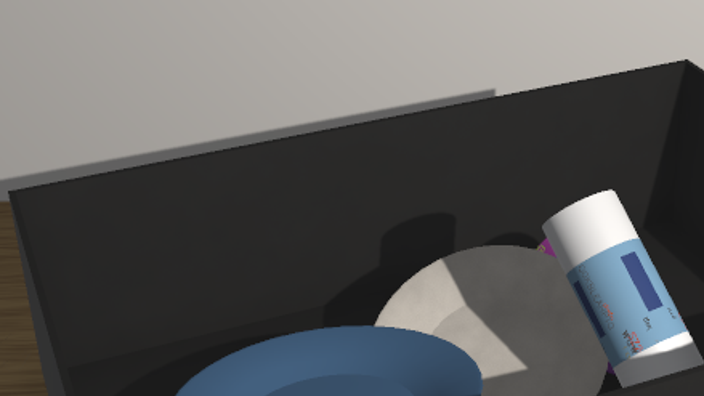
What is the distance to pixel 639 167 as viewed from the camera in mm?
1198

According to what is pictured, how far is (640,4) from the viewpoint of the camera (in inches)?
57.53

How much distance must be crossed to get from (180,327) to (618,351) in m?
0.39

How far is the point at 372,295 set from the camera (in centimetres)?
115.4

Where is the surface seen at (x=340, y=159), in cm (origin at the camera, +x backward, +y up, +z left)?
(-108.3, 3.2, 0.9)

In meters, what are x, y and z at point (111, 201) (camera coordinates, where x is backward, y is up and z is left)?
(-1.028, -0.002, 0.186)

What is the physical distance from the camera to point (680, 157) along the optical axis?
3.950ft

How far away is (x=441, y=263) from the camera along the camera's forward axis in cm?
106.2

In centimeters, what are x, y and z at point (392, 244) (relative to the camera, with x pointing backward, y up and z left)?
(-114.0, -4.1, -3.5)

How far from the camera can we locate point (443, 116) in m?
1.10

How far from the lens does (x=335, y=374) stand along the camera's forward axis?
3.285 ft

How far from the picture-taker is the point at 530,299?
103.2cm

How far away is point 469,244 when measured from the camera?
1170 mm
